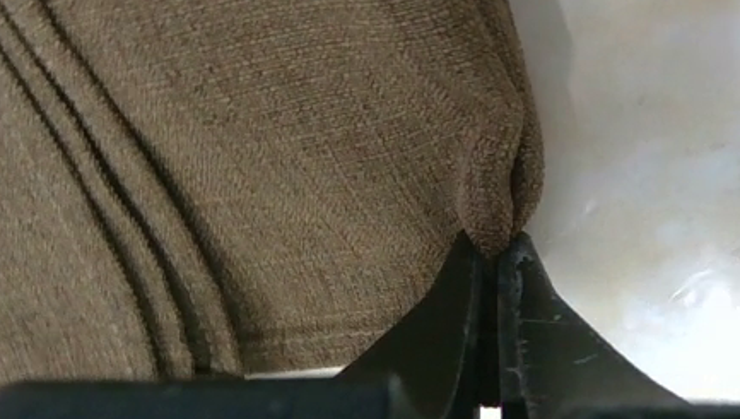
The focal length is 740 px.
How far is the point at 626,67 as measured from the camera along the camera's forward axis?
0.403 feet

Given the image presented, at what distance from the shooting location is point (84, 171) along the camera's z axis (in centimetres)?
16.2

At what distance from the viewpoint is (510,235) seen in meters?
0.14

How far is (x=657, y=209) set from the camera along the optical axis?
13.6 cm

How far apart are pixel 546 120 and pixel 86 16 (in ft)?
0.29

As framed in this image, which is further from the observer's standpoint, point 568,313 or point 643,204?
point 643,204

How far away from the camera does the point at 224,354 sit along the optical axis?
0.18 meters

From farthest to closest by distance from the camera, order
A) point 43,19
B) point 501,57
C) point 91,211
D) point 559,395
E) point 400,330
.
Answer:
point 91,211
point 43,19
point 501,57
point 400,330
point 559,395

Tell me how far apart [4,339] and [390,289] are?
95 mm

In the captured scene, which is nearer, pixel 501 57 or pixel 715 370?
pixel 501 57

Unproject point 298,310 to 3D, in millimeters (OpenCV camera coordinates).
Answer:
(-15, 22, 170)

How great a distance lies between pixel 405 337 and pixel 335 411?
0.06 m

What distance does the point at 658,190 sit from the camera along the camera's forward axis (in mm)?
134

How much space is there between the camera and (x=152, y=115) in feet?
0.50

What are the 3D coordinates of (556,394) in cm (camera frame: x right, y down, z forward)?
(1.9, 1.9, 7.4)

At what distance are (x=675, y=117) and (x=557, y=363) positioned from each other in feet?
0.21

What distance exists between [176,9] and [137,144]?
0.03m

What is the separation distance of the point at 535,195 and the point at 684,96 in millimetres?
33

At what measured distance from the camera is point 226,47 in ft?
0.46

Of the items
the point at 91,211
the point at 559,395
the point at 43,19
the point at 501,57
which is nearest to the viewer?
the point at 559,395

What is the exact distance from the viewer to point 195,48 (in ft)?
0.46

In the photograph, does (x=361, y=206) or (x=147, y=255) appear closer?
(x=361, y=206)

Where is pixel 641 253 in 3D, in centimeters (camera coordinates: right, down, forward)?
(5.5, 0.9, 14.3)
